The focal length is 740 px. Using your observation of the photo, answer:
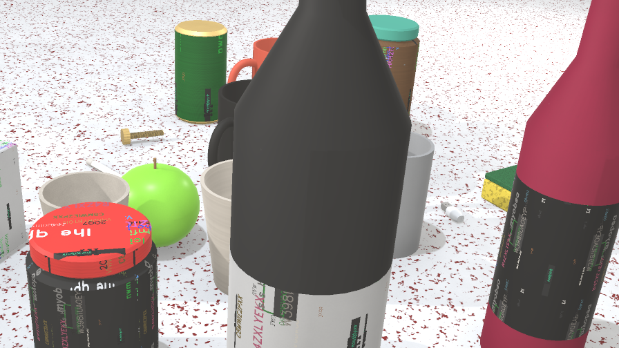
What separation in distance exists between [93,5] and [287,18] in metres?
0.390

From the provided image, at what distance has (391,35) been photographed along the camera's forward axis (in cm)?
86.7

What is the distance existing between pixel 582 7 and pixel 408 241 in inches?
54.18

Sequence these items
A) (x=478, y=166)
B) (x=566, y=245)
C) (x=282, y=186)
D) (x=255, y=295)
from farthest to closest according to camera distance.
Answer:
(x=478, y=166) → (x=566, y=245) → (x=255, y=295) → (x=282, y=186)

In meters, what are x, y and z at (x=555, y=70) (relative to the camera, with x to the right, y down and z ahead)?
(0.435, -0.184, 1.313)

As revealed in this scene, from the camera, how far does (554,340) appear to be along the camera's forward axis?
53.2 centimetres

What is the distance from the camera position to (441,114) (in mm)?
1060

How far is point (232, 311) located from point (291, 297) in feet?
0.159

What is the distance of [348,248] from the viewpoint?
1.159ft

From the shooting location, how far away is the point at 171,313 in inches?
23.36

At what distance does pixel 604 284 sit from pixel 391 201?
0.406 meters

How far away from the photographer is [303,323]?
1.209 feet

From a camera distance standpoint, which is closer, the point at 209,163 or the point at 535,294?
the point at 535,294

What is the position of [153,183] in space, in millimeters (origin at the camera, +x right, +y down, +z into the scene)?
(-136, 8, 646)

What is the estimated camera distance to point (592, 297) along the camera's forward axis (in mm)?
525

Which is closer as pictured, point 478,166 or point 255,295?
point 255,295

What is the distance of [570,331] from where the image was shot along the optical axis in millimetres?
531

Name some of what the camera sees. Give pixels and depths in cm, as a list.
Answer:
- can (199, 70): 92.5 cm
- jar (93, 278): 44.9 cm
- plug (452, 212): 76.8 cm
- bolt (139, 134): 88.7 cm
